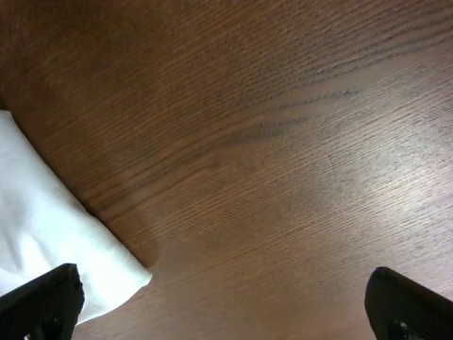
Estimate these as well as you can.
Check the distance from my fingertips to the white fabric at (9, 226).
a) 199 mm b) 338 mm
a) 199 mm

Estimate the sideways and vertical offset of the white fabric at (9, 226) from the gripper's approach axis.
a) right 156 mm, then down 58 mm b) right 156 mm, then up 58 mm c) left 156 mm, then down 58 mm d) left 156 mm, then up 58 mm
c) left 156 mm, then down 58 mm

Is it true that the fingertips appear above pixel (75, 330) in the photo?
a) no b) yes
b) yes

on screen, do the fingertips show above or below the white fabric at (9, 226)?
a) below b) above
a) below

